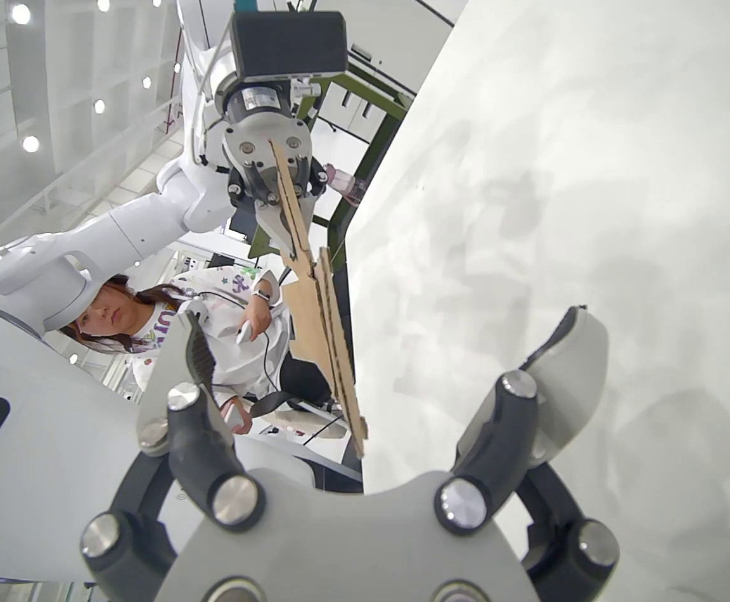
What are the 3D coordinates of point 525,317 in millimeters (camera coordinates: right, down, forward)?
(123, 12, 229)

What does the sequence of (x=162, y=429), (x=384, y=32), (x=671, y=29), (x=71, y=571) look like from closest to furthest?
(x=162, y=429)
(x=671, y=29)
(x=71, y=571)
(x=384, y=32)

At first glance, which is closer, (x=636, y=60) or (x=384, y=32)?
(x=636, y=60)

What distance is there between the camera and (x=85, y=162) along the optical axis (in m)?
4.593

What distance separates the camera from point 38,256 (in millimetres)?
394

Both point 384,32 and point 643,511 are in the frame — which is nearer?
point 643,511

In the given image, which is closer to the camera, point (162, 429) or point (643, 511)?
point (162, 429)

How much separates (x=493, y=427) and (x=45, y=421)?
45.3 centimetres

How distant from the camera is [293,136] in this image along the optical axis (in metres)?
0.249

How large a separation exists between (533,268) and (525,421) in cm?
19.4

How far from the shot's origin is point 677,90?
0.513 ft

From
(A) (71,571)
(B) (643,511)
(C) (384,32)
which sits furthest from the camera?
(C) (384,32)

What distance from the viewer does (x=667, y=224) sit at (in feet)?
0.505

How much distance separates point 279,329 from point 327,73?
0.876m

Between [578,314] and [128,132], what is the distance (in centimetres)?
750.3

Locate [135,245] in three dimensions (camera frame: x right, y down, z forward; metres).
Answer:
(-0.352, -0.086, 0.445)

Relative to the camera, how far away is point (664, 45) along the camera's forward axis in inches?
6.50

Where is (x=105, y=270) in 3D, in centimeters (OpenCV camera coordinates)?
(-40.7, -4.8, 45.1)

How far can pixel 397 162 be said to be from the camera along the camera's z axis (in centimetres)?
51.9

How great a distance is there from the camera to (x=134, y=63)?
467.9 centimetres

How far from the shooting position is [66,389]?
335 mm

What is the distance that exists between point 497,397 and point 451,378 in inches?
8.74

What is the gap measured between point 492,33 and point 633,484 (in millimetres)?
476
